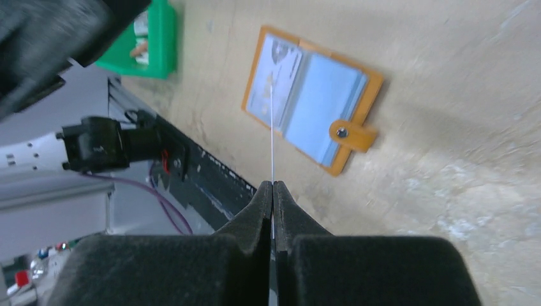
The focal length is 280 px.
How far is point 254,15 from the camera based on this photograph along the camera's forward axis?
0.32 metres

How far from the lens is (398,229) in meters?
0.24

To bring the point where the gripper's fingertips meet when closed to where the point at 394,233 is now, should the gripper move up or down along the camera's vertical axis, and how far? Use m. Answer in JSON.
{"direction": "down", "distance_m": 0.053}

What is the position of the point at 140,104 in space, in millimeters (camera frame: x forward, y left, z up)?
(590, 291, 113)

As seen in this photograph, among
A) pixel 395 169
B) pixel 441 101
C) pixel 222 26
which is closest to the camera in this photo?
pixel 441 101

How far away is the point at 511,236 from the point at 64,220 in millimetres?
1115

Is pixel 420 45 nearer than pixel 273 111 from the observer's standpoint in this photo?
Yes

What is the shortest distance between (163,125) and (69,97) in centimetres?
31.4

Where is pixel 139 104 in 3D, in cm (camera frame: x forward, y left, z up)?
(59.0, 29.2, 11.3)

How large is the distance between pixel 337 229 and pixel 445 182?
116mm

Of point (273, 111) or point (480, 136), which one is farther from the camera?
point (273, 111)

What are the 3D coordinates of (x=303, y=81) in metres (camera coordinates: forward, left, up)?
(0.277, -0.028, 0.076)

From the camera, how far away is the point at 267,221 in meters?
0.09

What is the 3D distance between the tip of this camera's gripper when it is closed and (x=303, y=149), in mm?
144

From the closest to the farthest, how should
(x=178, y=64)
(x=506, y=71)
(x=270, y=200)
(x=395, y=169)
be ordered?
(x=270, y=200), (x=506, y=71), (x=395, y=169), (x=178, y=64)

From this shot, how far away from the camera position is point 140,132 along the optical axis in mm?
485

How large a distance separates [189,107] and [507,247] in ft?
1.40

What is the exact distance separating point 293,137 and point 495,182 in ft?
0.58

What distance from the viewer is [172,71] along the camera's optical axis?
18.40 inches

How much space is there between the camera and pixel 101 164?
1.382 ft

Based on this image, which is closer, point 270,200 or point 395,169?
point 270,200

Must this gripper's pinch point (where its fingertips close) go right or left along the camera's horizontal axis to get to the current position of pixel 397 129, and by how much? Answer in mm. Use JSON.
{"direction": "right", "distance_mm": 104}

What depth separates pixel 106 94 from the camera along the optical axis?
69.7cm

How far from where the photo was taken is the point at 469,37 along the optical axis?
0.19 m

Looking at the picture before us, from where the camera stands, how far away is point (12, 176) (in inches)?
15.06

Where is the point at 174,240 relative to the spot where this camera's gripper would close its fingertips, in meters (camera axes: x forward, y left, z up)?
(-0.116, 0.011, 0.005)

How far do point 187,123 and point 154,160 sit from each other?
13.3 cm
